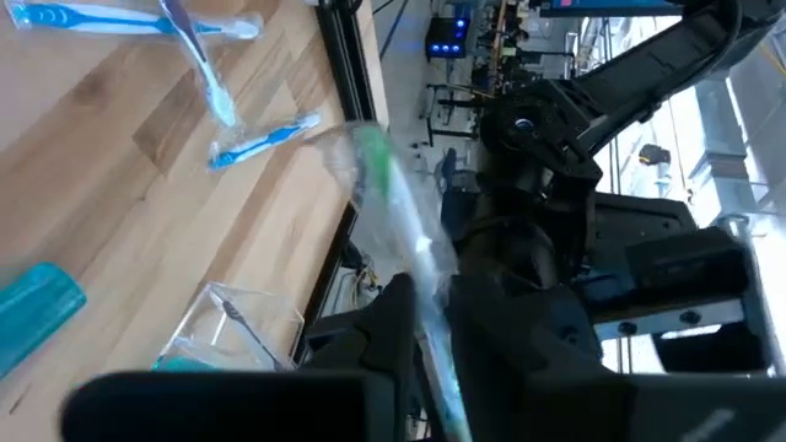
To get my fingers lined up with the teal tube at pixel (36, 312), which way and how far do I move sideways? Left 19.4 cm.
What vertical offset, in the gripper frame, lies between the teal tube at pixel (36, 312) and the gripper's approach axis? Down 5.9 cm.
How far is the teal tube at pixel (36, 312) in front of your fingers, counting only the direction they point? 7.8 cm.
